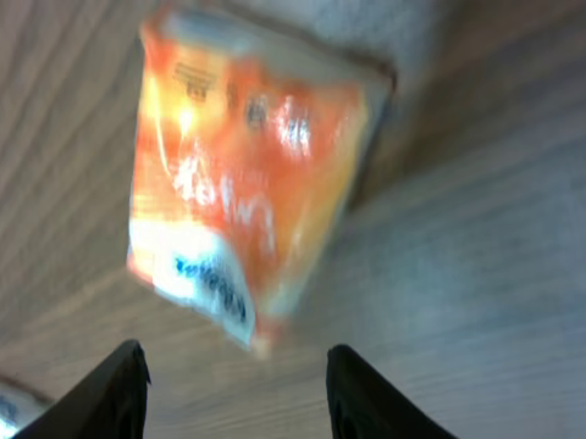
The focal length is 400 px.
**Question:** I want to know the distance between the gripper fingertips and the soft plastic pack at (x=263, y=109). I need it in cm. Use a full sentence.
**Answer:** The gap between the jaw tips and the soft plastic pack at (x=263, y=109) is about 5.9 centimetres.

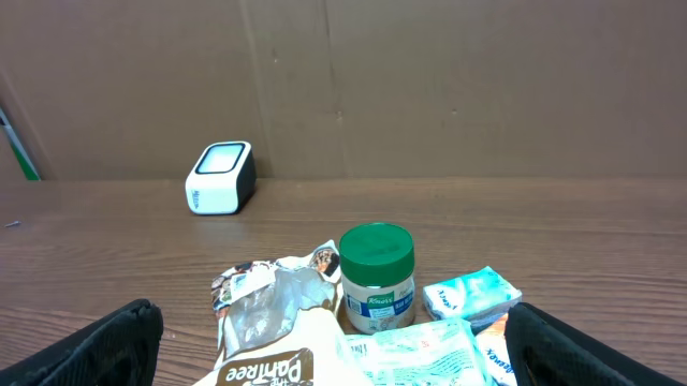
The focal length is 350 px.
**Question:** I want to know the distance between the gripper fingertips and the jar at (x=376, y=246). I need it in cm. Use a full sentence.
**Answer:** The gap between the jaw tips and the jar at (x=376, y=246) is about 20.6 centimetres.

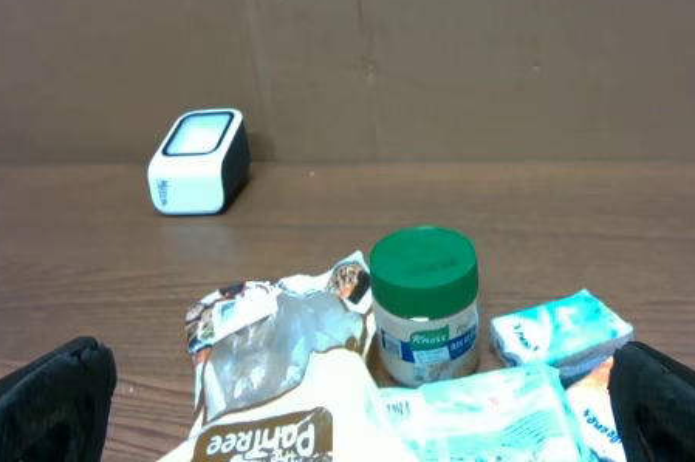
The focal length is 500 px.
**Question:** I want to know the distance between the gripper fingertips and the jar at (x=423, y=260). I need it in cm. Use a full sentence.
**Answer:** The gap between the jaw tips and the jar at (x=423, y=260) is about 20.7 centimetres.

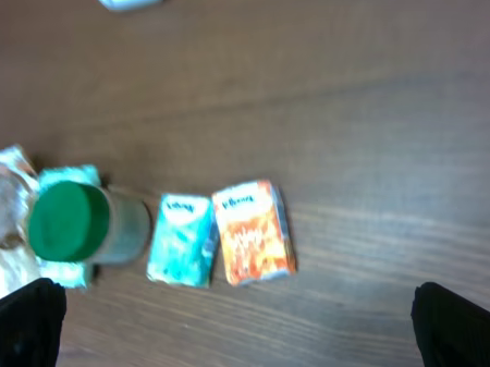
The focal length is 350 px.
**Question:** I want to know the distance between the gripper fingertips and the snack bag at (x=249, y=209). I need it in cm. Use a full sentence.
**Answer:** The gap between the jaw tips and the snack bag at (x=249, y=209) is about 18.9 centimetres.

